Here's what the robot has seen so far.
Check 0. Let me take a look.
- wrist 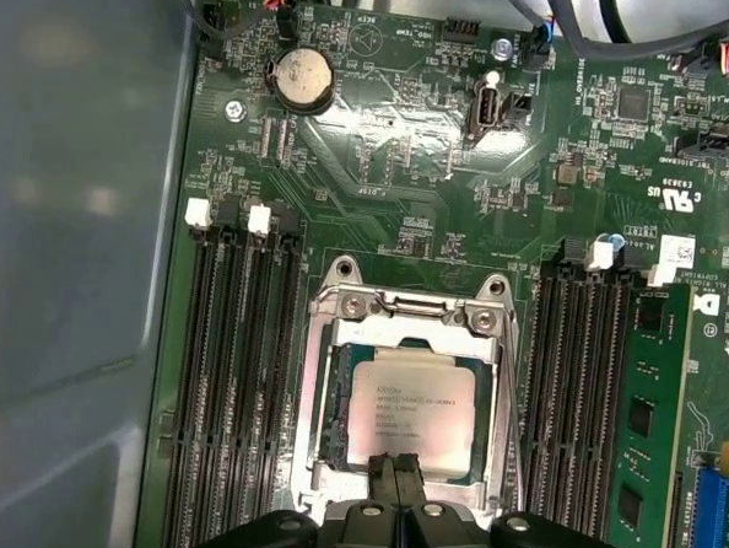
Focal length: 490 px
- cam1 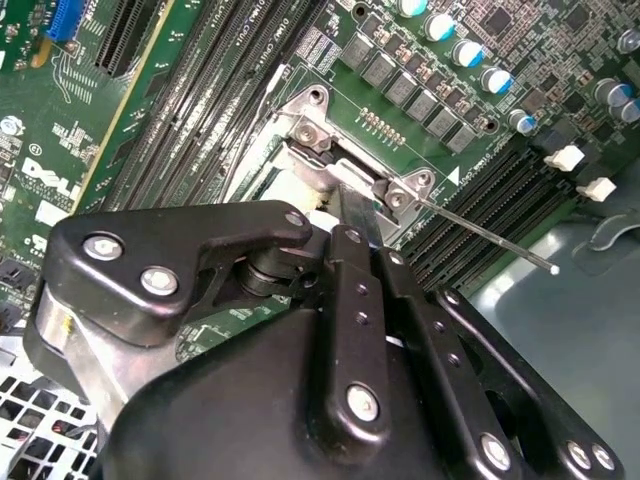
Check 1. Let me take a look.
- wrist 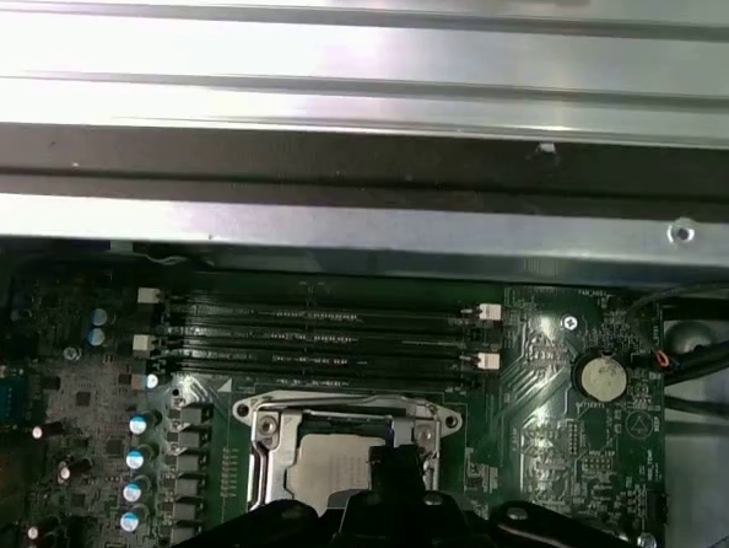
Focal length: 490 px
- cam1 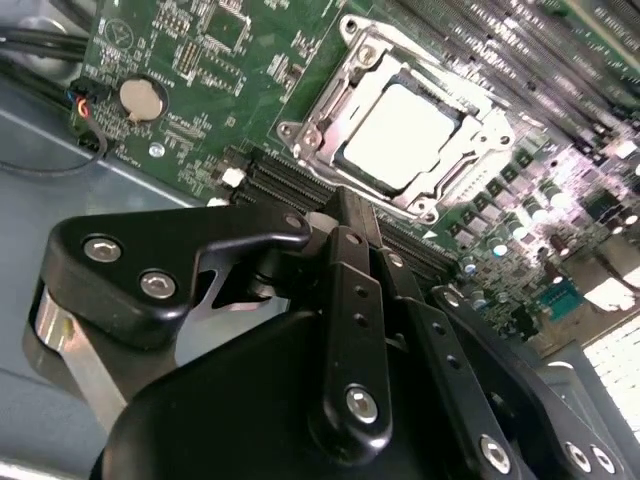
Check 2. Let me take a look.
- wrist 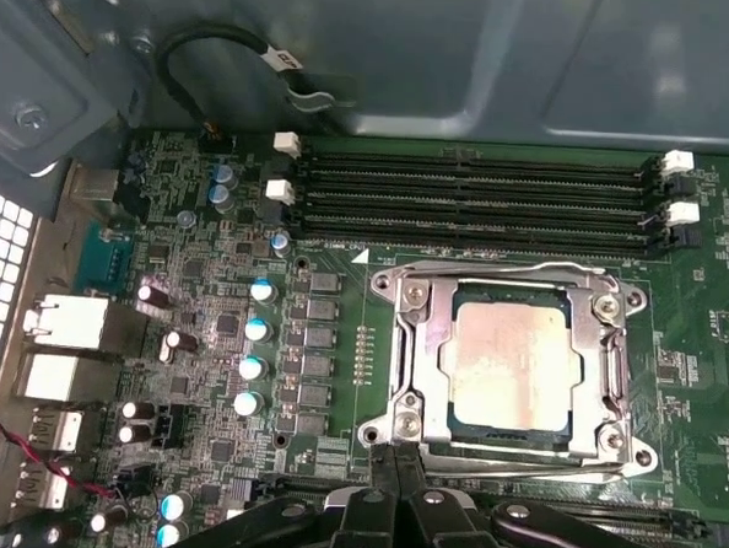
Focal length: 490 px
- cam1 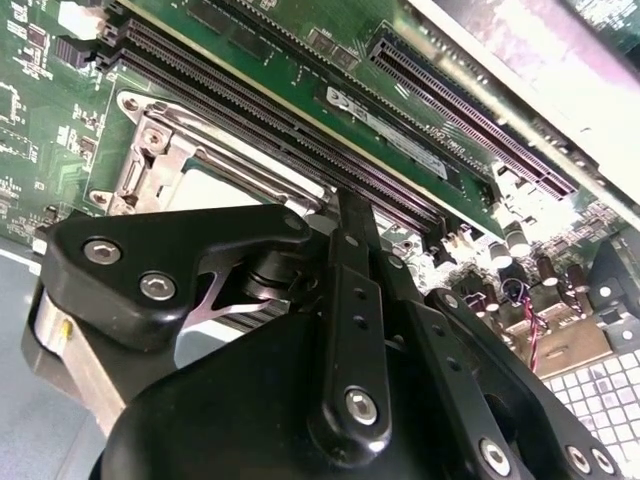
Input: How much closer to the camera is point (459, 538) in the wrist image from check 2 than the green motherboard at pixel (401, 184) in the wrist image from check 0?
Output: 8.8cm
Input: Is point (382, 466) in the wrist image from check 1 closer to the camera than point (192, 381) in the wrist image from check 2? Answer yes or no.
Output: yes
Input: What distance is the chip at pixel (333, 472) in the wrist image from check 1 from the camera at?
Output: 20.9cm
